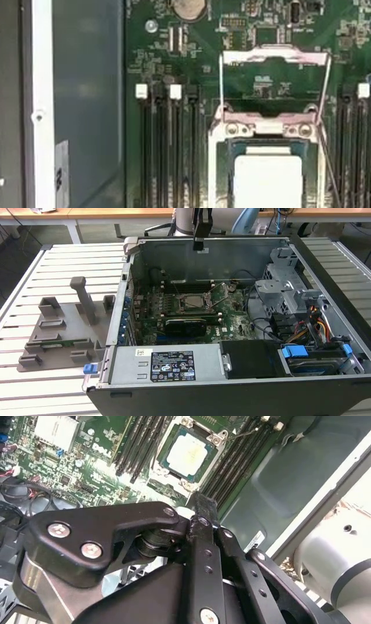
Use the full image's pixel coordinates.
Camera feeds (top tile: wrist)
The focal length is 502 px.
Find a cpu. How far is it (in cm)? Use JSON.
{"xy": [268, 187], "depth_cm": 31.9}
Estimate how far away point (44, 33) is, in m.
0.167
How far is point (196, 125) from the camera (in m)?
0.319
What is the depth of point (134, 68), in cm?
31.9
